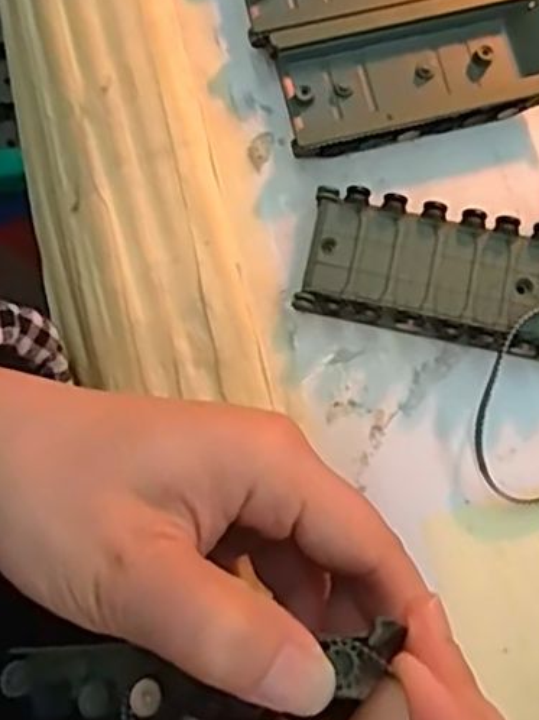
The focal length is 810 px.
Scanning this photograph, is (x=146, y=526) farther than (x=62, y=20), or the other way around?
(x=62, y=20)

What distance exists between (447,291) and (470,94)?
7.0cm

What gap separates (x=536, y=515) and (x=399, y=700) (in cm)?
11.3

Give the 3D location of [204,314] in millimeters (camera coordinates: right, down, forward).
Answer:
(-21, -16, 268)

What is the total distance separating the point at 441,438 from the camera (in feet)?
0.891

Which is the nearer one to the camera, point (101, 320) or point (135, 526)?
point (135, 526)

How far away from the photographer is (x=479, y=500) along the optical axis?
269 mm

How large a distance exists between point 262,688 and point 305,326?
130 mm

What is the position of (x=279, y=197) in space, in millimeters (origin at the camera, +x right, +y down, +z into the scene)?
(4, -58, 281)

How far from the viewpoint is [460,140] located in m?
0.284

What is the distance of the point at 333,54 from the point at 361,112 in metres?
0.025

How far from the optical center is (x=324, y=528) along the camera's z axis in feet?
0.673

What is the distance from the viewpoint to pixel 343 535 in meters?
0.207

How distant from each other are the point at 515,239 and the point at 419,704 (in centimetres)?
15.3

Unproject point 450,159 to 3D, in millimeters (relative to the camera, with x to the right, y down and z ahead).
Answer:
(65, -72, 283)

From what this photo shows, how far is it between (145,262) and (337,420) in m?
0.083

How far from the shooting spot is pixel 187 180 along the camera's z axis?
27.7 cm

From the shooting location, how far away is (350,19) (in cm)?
27.5

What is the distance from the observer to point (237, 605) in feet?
0.568

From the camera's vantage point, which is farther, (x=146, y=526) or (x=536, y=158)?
(x=536, y=158)

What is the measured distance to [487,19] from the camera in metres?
0.277
